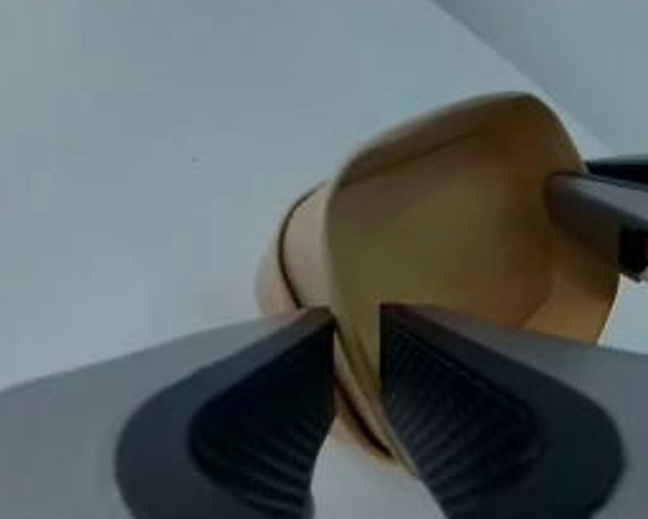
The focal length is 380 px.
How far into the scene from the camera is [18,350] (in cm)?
13.9

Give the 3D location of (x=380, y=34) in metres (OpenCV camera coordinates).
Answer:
(0.056, -0.214, 0.319)

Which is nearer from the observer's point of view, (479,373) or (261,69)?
(479,373)

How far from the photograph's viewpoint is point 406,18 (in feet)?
1.173

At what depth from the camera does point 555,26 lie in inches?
17.18

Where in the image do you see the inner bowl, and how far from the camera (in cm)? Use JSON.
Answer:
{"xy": [459, 231], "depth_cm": 17.0}

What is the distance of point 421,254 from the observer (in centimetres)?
16.4

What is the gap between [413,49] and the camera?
33.7cm

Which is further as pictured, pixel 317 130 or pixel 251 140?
pixel 317 130

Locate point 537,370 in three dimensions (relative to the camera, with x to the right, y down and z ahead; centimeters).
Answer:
(4.4, 2.6, 7.8)

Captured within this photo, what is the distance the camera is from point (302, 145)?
23.3 cm

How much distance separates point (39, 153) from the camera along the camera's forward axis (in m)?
0.157

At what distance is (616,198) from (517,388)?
4.84 inches

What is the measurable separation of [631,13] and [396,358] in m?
0.627

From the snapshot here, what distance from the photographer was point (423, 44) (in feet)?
1.158

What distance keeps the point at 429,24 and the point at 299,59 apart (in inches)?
8.95

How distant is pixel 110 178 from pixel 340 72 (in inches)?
7.50

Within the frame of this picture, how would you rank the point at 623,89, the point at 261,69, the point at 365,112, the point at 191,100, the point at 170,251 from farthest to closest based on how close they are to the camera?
the point at 623,89
the point at 365,112
the point at 261,69
the point at 191,100
the point at 170,251
